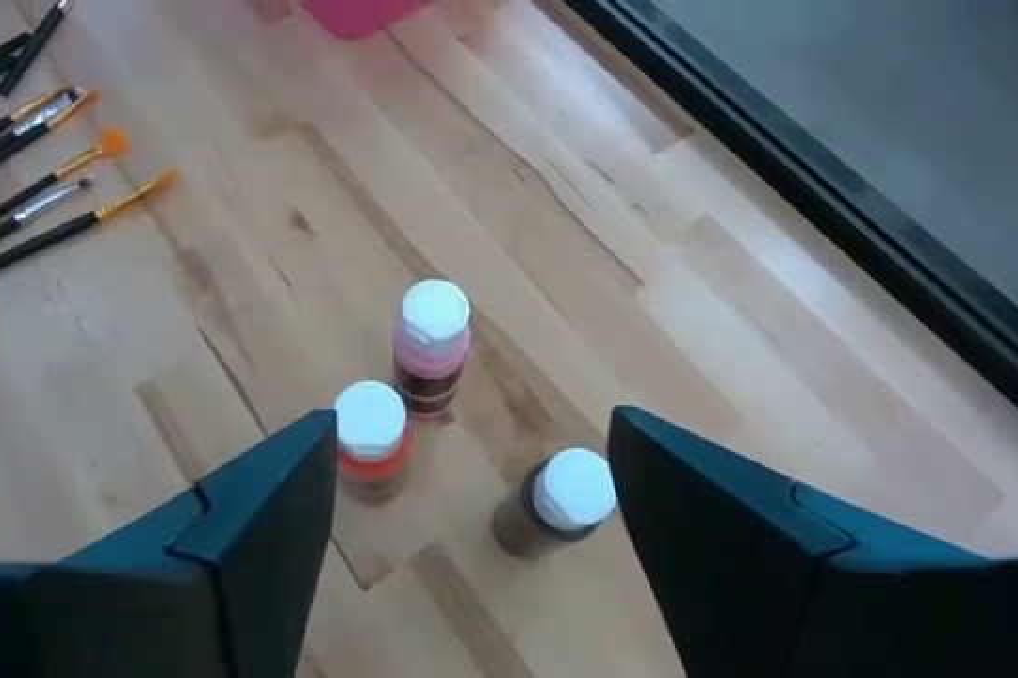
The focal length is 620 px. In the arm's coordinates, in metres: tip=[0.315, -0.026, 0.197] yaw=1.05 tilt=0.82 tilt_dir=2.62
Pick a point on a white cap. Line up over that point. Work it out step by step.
White cap: pixel (574, 483)
Spot straight below the gripper: (451, 561)
Offset right in the image ~ 0.040 m
Offset up in the image ~ 0.017 m
Image right, in the arm's axes = (cos(yaw), sin(yaw)) = (cos(1.05), sin(1.05)) = (0.498, 0.867)
Image up, in the arm's axes = (-sin(yaw), cos(yaw)) = (-0.867, 0.498)
Move = offset right * image right + offset up * image up = 0.040 * (0.498, 0.867) + 0.017 * (-0.867, 0.498) = (0.005, 0.043) m
New position = tip + move = (0.315, -0.026) + (0.005, 0.043) = (0.320, 0.017) m
Distance to move = sqrt(0.005**2 + 0.043**2) = 0.043 m
Lined up before the move (within 0.02 m)? 0.043 >= 0.02, so no
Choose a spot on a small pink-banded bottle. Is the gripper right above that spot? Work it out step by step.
Small pink-banded bottle: pixel (430, 338)
Spot straight below the gripper: (451, 561)
Offset right in the image ~ -0.011 m
Offset up in the image ~ 0.072 m
Image right, in the arm's axes = (cos(yaw), sin(yaw)) = (cos(1.05), sin(1.05)) = (0.498, 0.867)
Image up, in the arm's axes = (-sin(yaw), cos(yaw)) = (-0.867, 0.498)
Move = offset right * image right + offset up * image up = -0.011 * (0.498, 0.867) + 0.072 * (-0.867, 0.498) = (-0.068, 0.026) m
New position = tip + move = (0.315, -0.026) + (-0.068, 0.026) = (0.247, 0.000) m
Distance to move = sqrt((-0.068)**2 + 0.026**2) = 0.073 m
Lined up (within 0.02 m)? 0.073 >= 0.02, so no
